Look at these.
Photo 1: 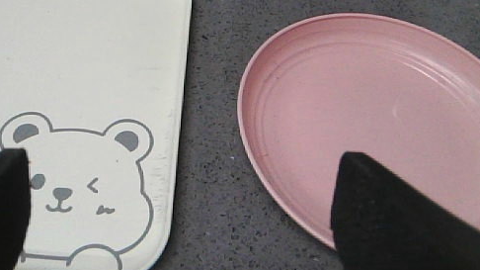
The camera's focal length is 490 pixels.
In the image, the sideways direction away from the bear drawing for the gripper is right.
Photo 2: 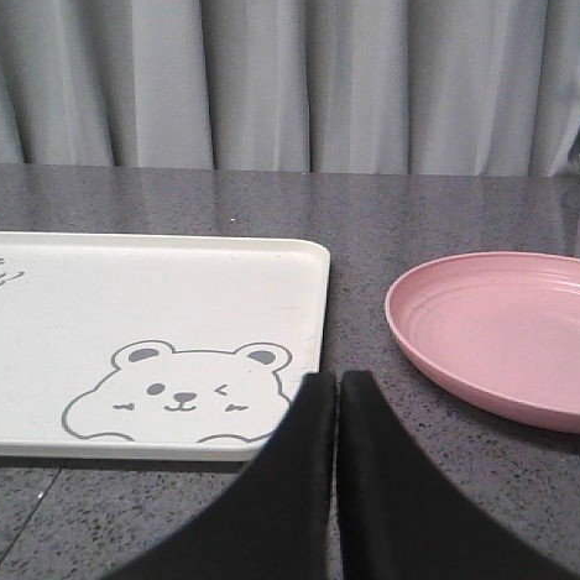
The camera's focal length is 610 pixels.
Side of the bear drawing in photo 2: left.
